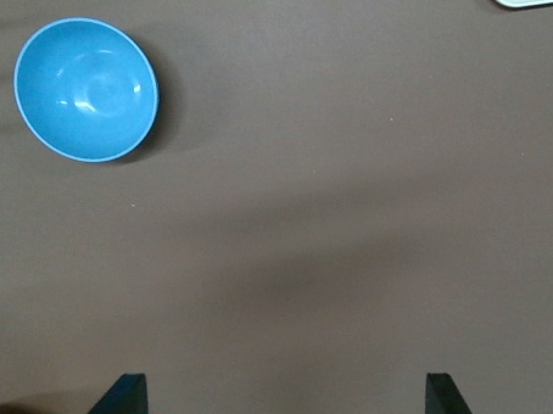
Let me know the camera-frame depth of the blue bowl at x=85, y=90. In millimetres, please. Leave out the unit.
511
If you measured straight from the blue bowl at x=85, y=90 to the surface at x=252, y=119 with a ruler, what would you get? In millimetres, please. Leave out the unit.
176
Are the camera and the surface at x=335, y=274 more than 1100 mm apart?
no
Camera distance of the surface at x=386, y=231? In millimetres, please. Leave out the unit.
542
